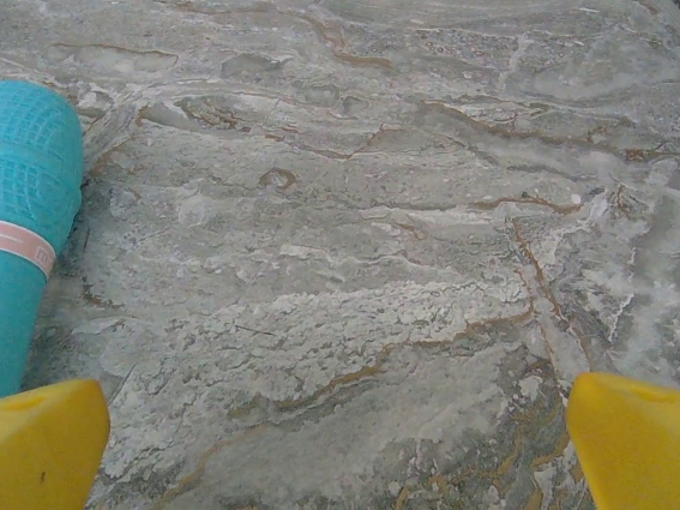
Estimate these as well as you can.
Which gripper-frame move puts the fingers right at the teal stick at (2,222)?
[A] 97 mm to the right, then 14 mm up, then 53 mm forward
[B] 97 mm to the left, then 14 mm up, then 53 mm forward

B

